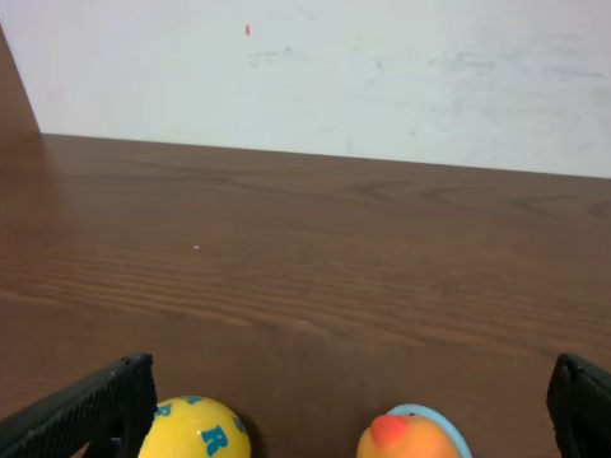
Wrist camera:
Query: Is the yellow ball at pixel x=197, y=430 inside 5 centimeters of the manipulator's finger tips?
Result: no
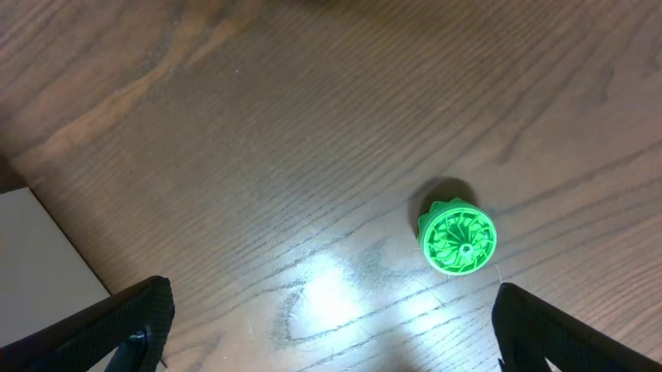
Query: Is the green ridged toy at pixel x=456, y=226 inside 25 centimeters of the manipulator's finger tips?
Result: yes
